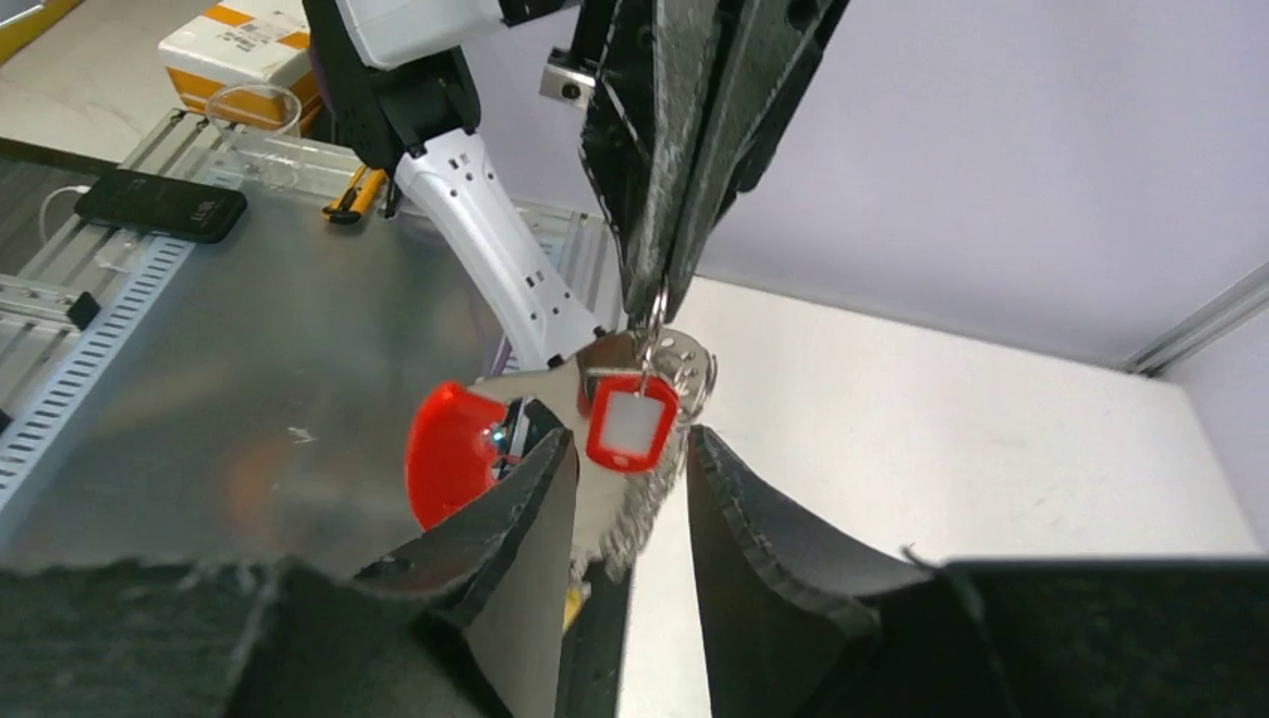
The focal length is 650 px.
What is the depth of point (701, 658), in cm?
53.6
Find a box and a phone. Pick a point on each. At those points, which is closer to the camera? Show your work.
Box: pixel (240, 45), depth ≈ 104.9 cm
Phone: pixel (142, 202), depth ≈ 67.0 cm
Comparison: 67.0 < 104.9
Closer to the camera: phone
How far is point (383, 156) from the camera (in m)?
0.456
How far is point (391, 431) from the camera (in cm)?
59.5
